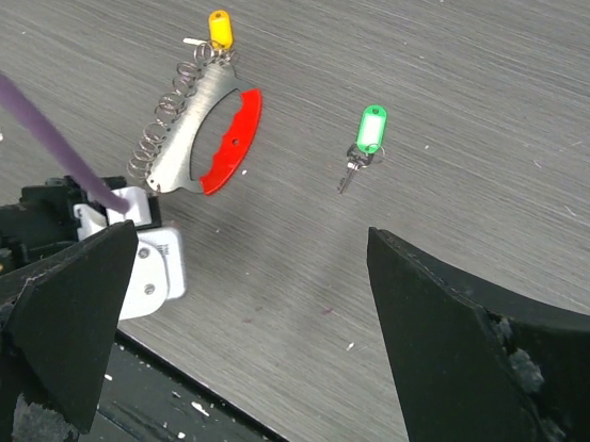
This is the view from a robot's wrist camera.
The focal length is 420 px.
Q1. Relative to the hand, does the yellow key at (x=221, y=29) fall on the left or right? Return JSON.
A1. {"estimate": "left"}

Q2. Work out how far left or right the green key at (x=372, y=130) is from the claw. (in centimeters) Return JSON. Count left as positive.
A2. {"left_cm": -11.1}

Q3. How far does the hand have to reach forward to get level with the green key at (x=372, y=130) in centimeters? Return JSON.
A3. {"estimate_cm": 21.0}

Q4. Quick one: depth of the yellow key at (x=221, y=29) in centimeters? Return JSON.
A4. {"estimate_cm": 43.1}

